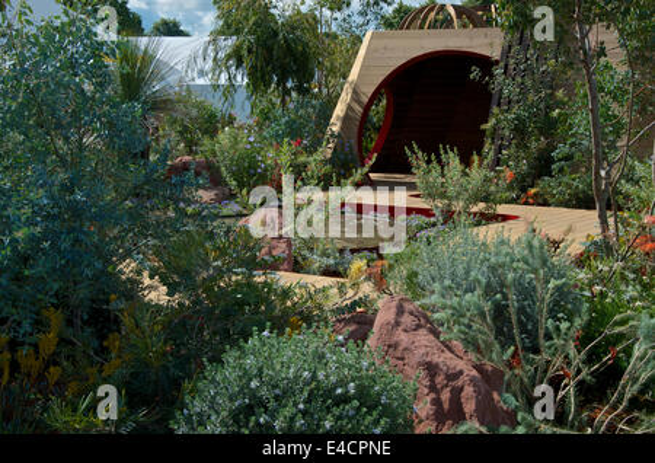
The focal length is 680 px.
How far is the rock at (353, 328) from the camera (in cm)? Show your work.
Endpoints: (332, 326), (373, 326)
Actual span ≈ 21.0 cm
Span in the image = 373 − 332 = 41 px
Distance = focal length × actual span / span in the image = 680 × 21.0 / 41 = 348.3 cm
